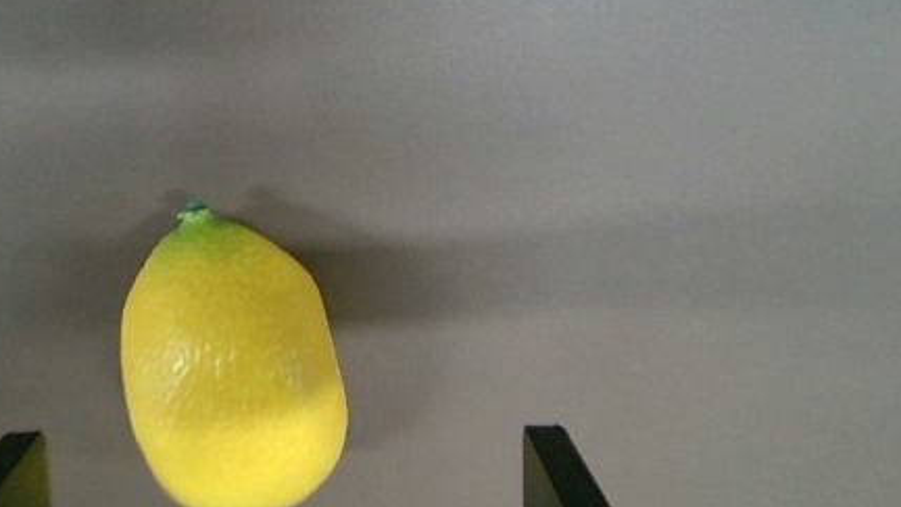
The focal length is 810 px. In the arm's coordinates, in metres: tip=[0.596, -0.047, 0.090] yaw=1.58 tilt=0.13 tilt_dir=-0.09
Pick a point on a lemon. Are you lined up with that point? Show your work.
Lemon: at (232, 372)
Spot straight below the gripper: (300, 314)
Offset right in the picture ≈ -0.017 m
Offset up in the picture ≈ -0.009 m
Picture right, in the arm's axes = (cos(yaw), sin(yaw)) = (cos(1.58), sin(1.58)) = (-0.009, 1.000)
Picture up, in the arm's axes = (-sin(yaw), cos(yaw)) = (-1.000, -0.009)
Move = offset right · picture right + offset up · picture up = -0.017 · (-0.009, 1.000) + (-0.009) · (-1.000, -0.009) = (0.009, -0.017) m
New position = tip + move = (0.596, -0.047) + (0.009, -0.017) = (0.605, -0.064) m
Distance to move = √(0.009² + (-0.017)²) = 0.019 m
Lined up (within 0.02 m)? 0.019 < 0.02, so yes
